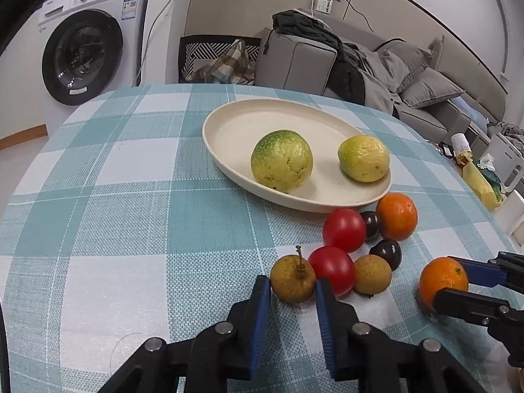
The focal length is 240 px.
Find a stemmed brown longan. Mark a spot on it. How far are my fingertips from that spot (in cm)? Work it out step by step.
Where the fingertips would meet: pixel (291, 283), depth ≈ 13.1 cm
Stemmed brown longan: pixel (293, 278), depth ≈ 12.0 cm
Forward = object depth - fingertip depth = 12.0 - 13.1 = -1.1 cm
Right of the fingertips ≈ 0.1 cm
Down from the fingertips ≈ -0.5 cm
Total distance = √(forward² + right² + down²) = √((-1.1)² + 0.1² + (-0.5)²) = 1.2 cm
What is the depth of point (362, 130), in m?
0.36
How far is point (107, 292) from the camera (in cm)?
10.4
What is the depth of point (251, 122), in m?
0.26
